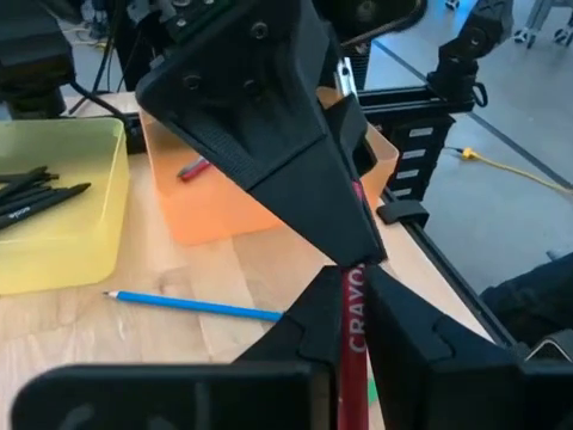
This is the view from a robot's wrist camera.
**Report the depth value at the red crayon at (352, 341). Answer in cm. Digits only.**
9.6

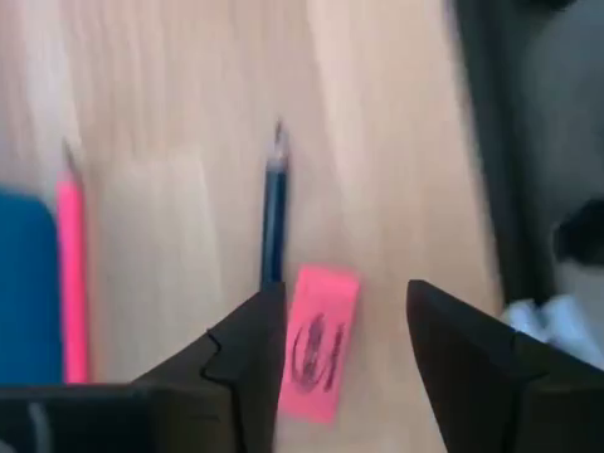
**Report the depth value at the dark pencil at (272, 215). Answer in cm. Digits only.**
14.2

